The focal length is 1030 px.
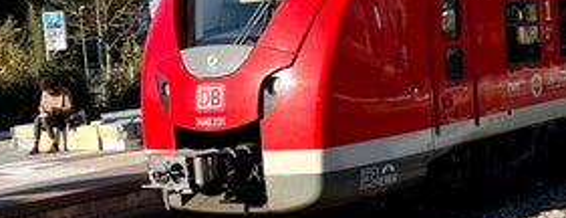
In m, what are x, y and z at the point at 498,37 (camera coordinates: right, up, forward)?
(2.04, 0.68, 9.60)

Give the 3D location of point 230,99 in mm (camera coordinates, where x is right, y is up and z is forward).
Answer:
(-411, 72, 8388)

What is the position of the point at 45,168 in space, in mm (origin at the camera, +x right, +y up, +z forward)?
(-2925, -742, 13259)

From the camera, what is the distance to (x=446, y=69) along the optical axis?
8967 mm

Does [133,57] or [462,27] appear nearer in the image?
[462,27]

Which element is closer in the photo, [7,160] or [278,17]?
[278,17]

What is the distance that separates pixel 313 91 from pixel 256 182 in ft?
3.59

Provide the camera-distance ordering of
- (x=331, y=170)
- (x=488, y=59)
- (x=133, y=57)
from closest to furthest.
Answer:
(x=331, y=170) < (x=488, y=59) < (x=133, y=57)

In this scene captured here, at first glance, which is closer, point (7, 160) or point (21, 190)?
point (21, 190)

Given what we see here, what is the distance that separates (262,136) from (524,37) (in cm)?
323

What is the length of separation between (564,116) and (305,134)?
4030 mm

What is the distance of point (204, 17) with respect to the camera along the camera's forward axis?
905cm

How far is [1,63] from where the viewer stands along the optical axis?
995 inches

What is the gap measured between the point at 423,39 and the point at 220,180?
2080 millimetres

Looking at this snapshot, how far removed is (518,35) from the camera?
991cm

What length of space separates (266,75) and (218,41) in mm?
781

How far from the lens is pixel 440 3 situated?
350 inches

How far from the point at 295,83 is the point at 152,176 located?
1.70m

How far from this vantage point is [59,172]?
12.5m

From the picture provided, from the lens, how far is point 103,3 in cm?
2798

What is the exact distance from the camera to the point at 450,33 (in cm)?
903

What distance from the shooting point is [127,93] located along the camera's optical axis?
2669cm

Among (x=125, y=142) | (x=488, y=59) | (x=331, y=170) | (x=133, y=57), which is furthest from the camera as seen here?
(x=133, y=57)
